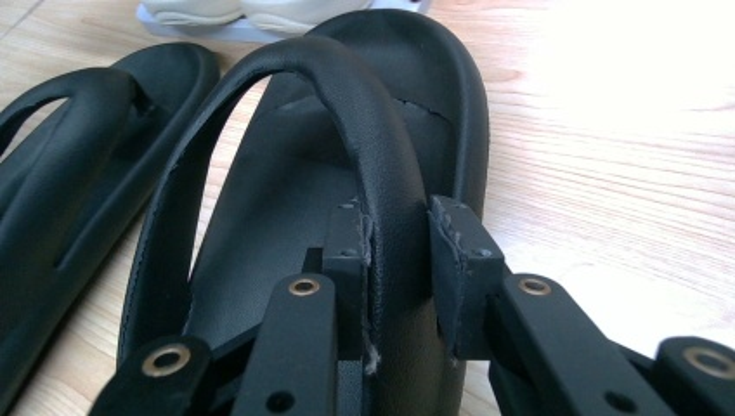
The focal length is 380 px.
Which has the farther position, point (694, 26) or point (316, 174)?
point (694, 26)

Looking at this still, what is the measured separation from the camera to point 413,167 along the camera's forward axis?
3.87 inches

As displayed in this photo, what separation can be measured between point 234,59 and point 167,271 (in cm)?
16.5

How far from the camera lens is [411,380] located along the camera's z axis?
88mm

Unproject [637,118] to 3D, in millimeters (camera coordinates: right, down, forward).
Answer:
(128, -42, 176)

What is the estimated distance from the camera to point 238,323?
0.537 feet

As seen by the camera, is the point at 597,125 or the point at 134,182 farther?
the point at 134,182

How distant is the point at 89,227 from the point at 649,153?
0.272 m

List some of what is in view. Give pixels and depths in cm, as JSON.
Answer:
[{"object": "strap", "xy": [382, 163], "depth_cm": 9.4}]

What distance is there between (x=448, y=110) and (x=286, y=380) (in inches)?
5.09

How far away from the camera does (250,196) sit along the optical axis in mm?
176

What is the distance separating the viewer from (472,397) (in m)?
0.141

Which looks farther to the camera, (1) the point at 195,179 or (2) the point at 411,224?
(1) the point at 195,179

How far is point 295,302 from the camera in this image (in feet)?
0.219

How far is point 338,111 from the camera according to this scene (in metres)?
0.102

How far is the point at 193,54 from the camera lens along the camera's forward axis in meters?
0.247

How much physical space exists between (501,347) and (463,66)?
12.5 centimetres

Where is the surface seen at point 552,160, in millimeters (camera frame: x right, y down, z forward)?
(87, -22, 177)
